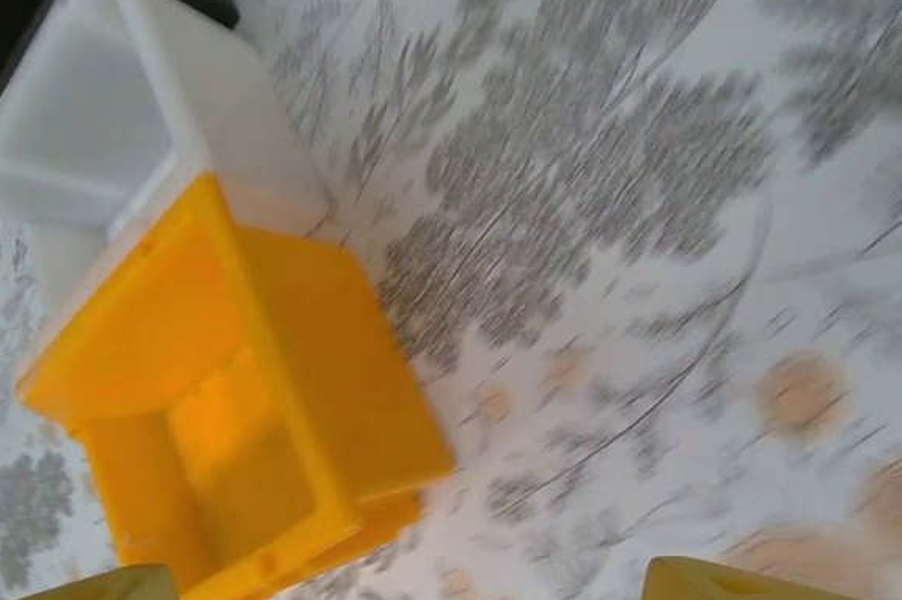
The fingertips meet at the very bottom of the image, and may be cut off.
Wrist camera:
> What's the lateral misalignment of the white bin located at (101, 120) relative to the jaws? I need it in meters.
0.144 meters left.
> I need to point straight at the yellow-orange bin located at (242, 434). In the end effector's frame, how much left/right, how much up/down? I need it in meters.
0.075 meters left / 0.083 meters down.
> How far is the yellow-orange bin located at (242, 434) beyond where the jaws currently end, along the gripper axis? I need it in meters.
0.174 meters.
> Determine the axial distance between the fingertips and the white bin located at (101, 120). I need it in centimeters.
24.3 centimeters.
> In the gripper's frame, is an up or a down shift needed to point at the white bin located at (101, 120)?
Up.
